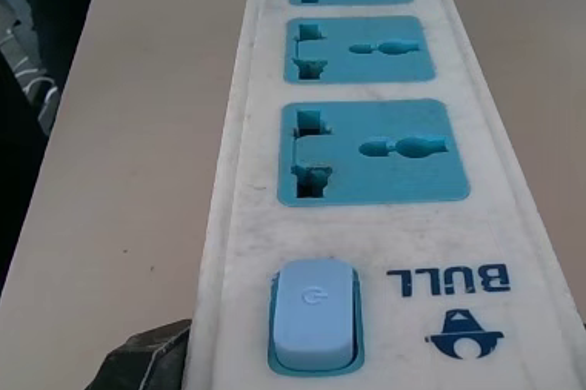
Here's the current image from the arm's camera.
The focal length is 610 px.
Which object is smaller, the switch or the power strip, in terms of real physical size?
the switch

camera fixed. does the power strip move left or right to get centred horizontally?
left

i want the switch at x=314, y=335 where the power strip at x=396, y=376 is. how far left/right, up/down and forward/back in camera terms? (in meters) Roughly is fine.
right by 0.01m, then down by 0.01m, then back by 0.00m

